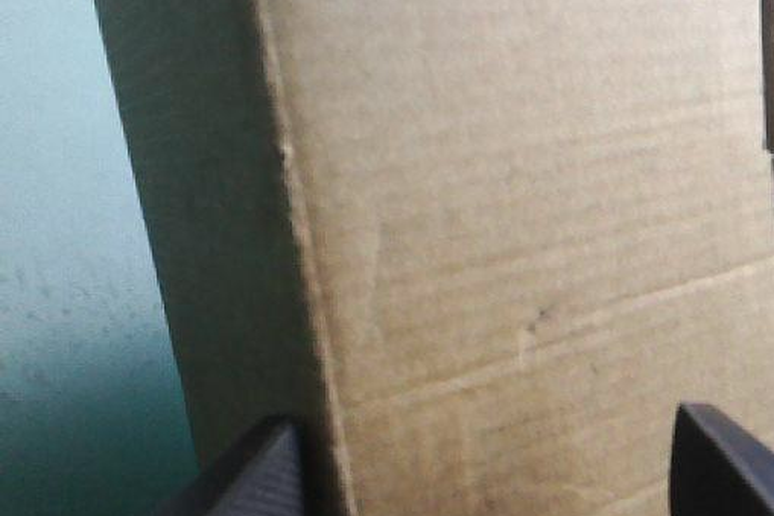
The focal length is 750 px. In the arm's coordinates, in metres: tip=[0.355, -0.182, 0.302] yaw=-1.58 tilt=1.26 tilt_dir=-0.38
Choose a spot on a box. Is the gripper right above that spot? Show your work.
Box: pixel (453, 178)
Where the gripper would land: (470, 473)
Offset right in the image ≈ -0.026 m
Offset up in the image ≈ 0.034 m
Image right, in the arm's axes = (cos(yaw), sin(yaw)) = (cos(-1.58), sin(-1.58)) = (-0.009, -1.000)
Image up, in the arm's axes = (-sin(yaw), cos(yaw)) = (1.000, -0.009)
Move = offset right × image right + offset up × image up = -0.026 × (-0.009, -1.000) + 0.034 × (1.000, -0.009) = (0.034, 0.026) m
Target = tip + move = (0.355, -0.182) + (0.034, 0.026) = (0.389, -0.156) m
Distance to move = √(0.034² + 0.026²) = 0.043 m
Lined up (within 0.02 m)? 0.043 ≥ 0.02, so no
